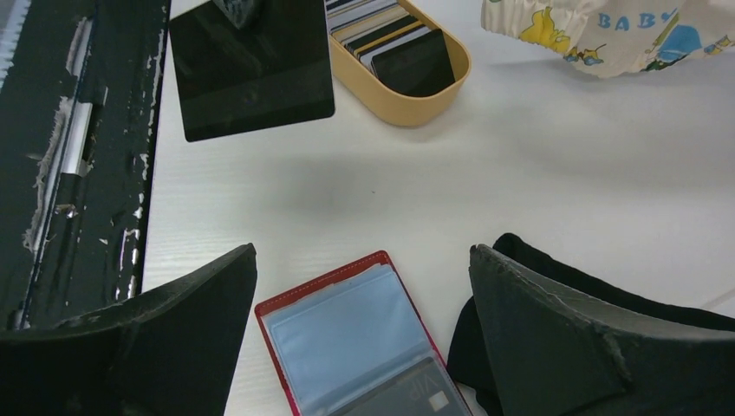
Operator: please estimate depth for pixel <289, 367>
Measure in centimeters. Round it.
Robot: Its depth is about 24 centimeters.
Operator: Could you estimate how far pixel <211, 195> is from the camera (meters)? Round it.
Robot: About 0.29 meters from the camera.
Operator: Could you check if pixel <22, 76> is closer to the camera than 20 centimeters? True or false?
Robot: false
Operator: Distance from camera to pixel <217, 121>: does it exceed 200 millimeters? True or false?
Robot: false
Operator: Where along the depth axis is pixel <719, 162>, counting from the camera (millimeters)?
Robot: The depth is 391 millimeters.
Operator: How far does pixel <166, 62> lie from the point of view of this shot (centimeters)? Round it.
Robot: Roughly 34 centimeters.
